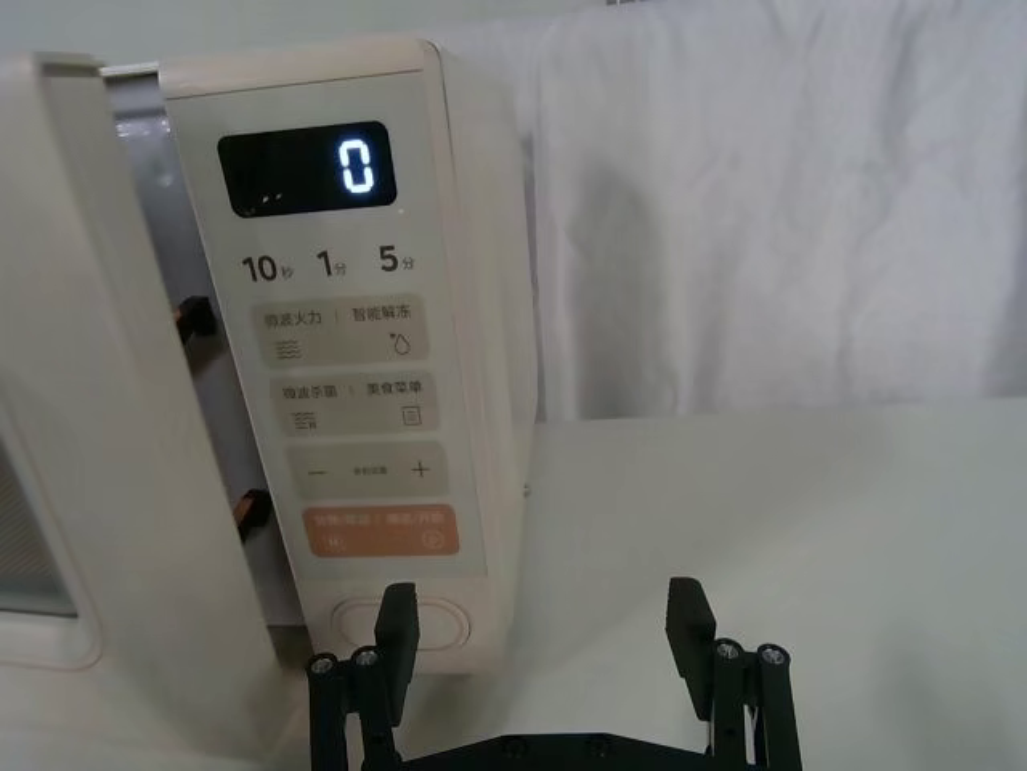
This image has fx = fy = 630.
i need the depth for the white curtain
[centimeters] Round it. 51 centimeters
